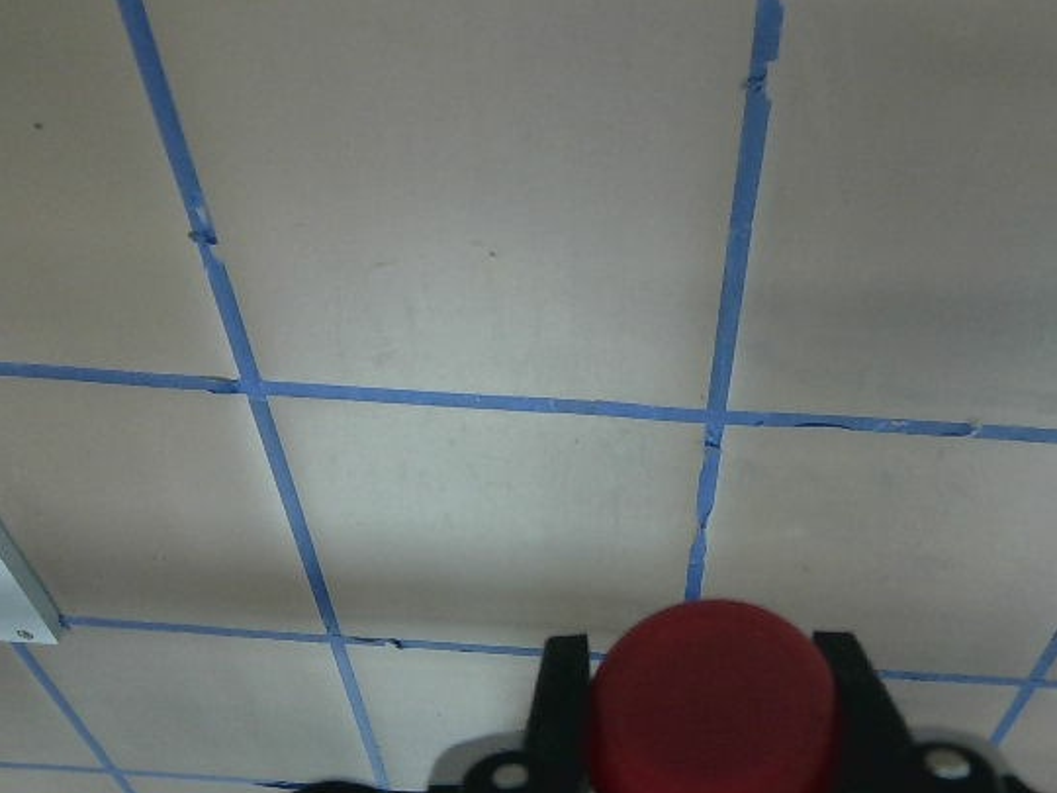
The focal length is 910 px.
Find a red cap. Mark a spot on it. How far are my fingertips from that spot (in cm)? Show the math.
Where the fingertips would meet: at (698, 685), depth ≈ 16.0 cm
Red cap: at (711, 723), depth ≈ 12.7 cm
Ahead = object depth - fingertip depth = 12.7 - 16.0 = -3.3 cm
Right of the fingertips ≈ -0.1 cm
Down from the fingertips ≈ -0.7 cm
Straight-line distance = sqrt(ahead^2 + right^2 + down^2) = sqrt((-3.3)^2 + (-0.1)^2 + (-0.7)^2) = 3.4 cm
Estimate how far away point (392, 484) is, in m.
0.515
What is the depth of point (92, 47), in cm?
35.1
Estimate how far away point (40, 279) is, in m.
0.428
